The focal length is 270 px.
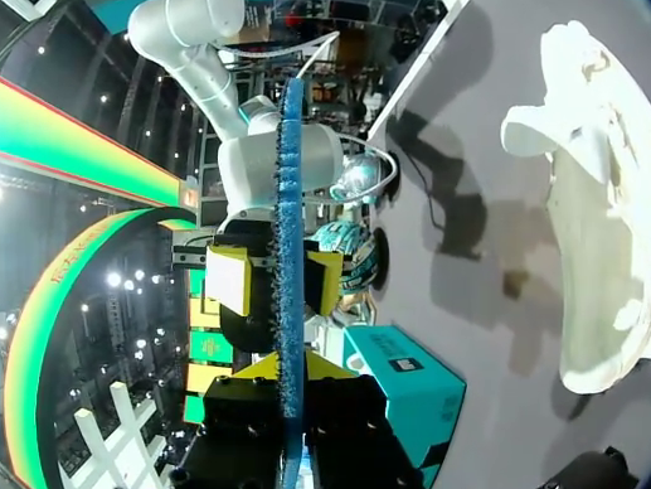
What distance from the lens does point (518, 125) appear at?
94 millimetres

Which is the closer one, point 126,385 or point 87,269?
point 87,269

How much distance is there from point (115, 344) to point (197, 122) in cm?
590.4

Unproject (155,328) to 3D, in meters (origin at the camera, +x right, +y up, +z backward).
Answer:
(-4.095, -2.010, -5.276)

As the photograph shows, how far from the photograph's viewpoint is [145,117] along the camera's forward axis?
4429mm

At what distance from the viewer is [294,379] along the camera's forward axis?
72mm

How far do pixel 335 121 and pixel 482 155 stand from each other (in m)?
2.583

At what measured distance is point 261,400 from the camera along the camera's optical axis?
7.1cm

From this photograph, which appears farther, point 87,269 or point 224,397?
point 87,269

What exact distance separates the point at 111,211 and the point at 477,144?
6.000 m

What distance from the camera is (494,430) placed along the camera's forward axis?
245 mm

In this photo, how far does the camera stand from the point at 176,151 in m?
5.776

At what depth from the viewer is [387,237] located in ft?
2.546

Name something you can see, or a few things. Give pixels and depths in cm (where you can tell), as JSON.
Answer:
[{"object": "insole", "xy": [288, 206], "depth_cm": 7.9}, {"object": "shoe", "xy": [598, 206]}]

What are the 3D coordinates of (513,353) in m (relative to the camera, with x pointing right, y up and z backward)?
(0.241, -0.133, -0.255)

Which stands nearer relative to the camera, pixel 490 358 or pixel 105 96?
pixel 490 358

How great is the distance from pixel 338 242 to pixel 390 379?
1.419ft

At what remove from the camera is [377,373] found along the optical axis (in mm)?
411
